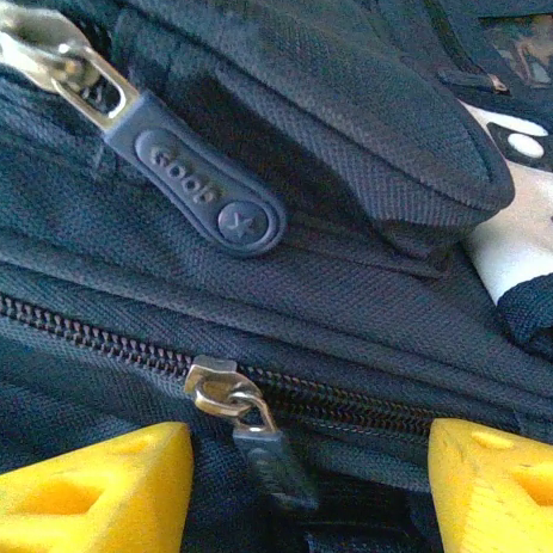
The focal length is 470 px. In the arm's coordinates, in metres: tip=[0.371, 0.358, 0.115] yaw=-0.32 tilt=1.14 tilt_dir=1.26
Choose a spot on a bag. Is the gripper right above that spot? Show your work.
Bag: pixel (91, 277)
Going straight down, the gripper lands at: (310, 455)
Gap right in the image: about -0.037 m
Gap up in the image: about 0.019 m
Image right, in the arm's axes = (cos(yaw), sin(yaw)) = (cos(-0.32), sin(-0.32)) = (0.949, -0.315)
Image up, in the arm's axes = (-sin(yaw), cos(yaw)) = (0.315, 0.949)
Move = gap right * image right + gap up * image up = -0.037 * (0.949, -0.315) + 0.019 * (0.315, 0.949) = (-0.029, 0.030) m
Target = tip + move = (0.371, 0.358) + (-0.029, 0.030) = (0.342, 0.388) m
Distance to move = sqrt((-0.029)^2 + 0.030^2) = 0.042 m
Lined up (within 0.02 m)? 0.042 >= 0.02, so no
